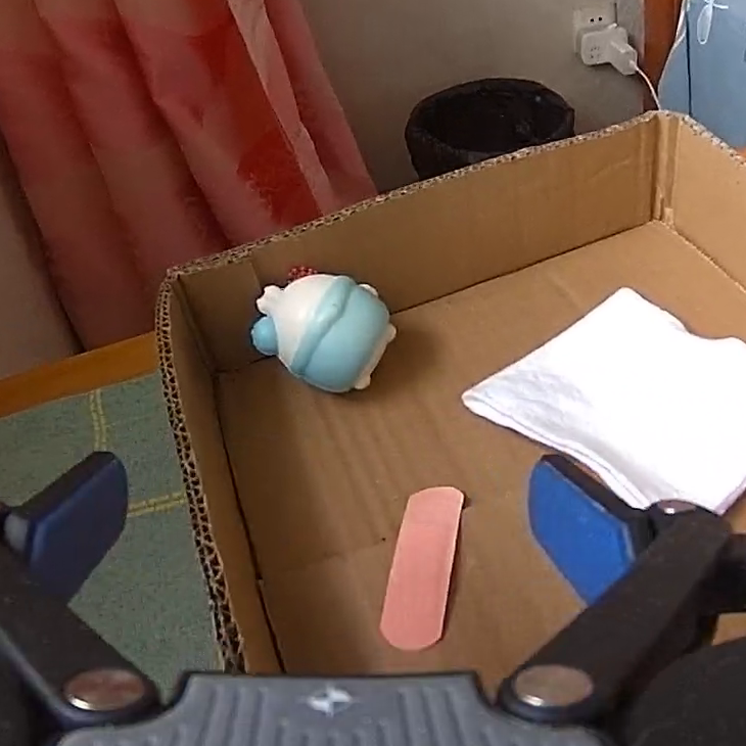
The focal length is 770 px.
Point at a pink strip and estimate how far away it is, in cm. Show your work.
Pixel: (422, 567)
Edge pixels: (391, 563), (453, 573)
Apparent size = √((453 − 391)² + (573 − 563)²) = 63 px
Physical size ≈ 2.1 cm
Depth = focal length × physical size / apparent size = 770 × 2.1 / 63 = 25.7 cm
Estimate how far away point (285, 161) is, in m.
0.78
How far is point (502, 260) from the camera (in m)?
0.35
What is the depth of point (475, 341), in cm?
33.0
